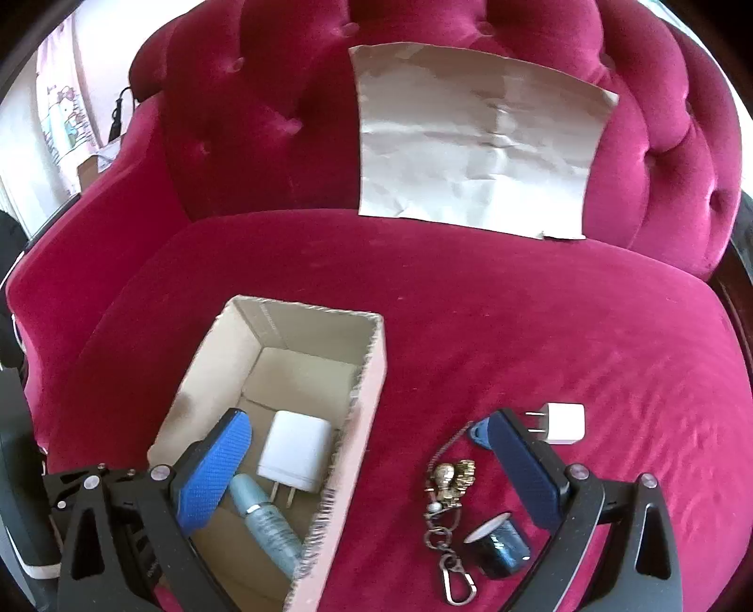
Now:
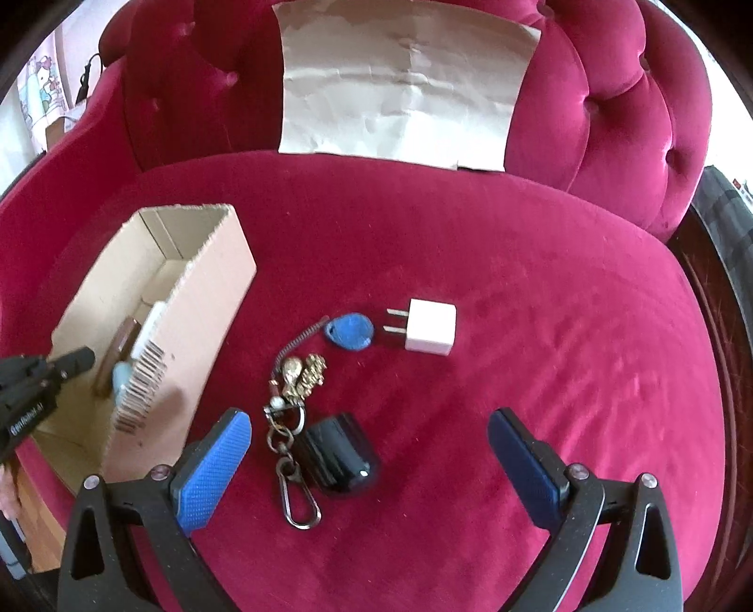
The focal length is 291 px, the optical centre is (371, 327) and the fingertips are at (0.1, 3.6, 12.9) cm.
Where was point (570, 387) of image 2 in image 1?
[651, 452]
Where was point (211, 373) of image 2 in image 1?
[355, 482]
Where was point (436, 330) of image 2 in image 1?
[570, 429]
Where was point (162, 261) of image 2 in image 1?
[259, 350]
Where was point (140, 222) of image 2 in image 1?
[236, 310]
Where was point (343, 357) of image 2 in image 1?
[488, 456]
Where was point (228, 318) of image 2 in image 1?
[369, 425]
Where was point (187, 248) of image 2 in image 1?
[297, 340]
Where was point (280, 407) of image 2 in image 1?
[438, 511]
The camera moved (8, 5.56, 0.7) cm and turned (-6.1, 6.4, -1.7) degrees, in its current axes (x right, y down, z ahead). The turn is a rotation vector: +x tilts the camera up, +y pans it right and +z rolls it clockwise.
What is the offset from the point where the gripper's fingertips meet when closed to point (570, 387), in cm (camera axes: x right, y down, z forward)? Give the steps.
Match in image 1: (651, 452)
Lens distortion: too large to triangulate
Depth ≈ 17.8 cm
Right of the camera ≈ 15.0 cm
Down from the camera ≈ 4.6 cm
Offset = (right, down, depth) − fingertips = (15.0, 4.6, 17.8) − (0.1, 3.6, 12.9) = (14.9, 1.0, 4.9) cm
If I closed now, would that point be between the fingertips? no
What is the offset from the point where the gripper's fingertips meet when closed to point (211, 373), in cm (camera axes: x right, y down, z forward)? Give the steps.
Match in image 1: (355, 482)
Lens distortion: too large to triangulate
Depth ≈ 18.5 cm
Right of the camera ≈ -11.5 cm
Down from the camera ≈ 3.3 cm
Offset = (right, down, depth) − fingertips = (-11.5, 3.3, 18.5) − (0.1, 3.6, 12.9) = (-11.6, -0.3, 5.6) cm
If I closed now, would that point be between the fingertips? no
